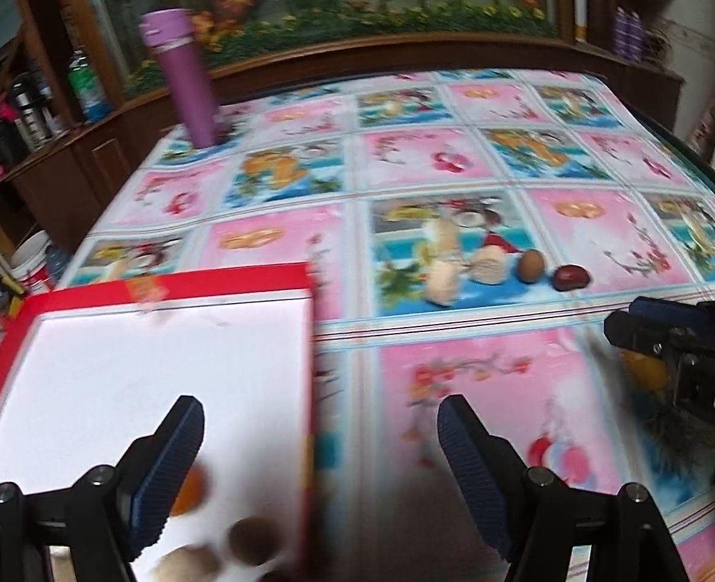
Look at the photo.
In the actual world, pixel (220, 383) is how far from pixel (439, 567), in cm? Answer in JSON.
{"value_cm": 15}
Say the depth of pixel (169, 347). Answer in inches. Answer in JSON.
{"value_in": 8}
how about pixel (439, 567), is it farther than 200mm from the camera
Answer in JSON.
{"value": false}
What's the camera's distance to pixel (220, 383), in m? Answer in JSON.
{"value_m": 0.20}
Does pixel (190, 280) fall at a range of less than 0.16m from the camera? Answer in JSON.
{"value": false}
